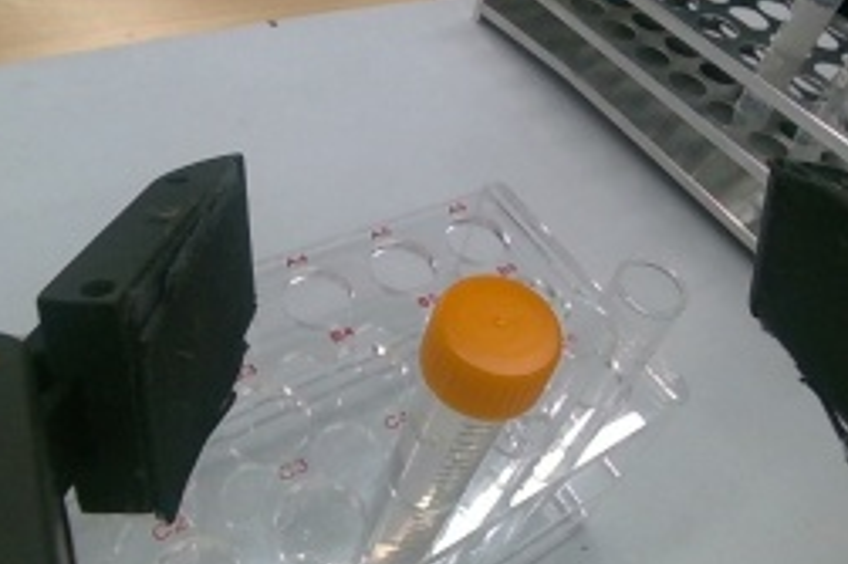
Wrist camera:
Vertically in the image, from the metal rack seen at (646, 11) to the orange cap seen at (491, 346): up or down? Down
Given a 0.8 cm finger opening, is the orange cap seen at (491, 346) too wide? Yes
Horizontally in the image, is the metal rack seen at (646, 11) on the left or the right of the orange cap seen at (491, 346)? Right
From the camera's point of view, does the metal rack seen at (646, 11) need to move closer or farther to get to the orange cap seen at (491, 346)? Closer
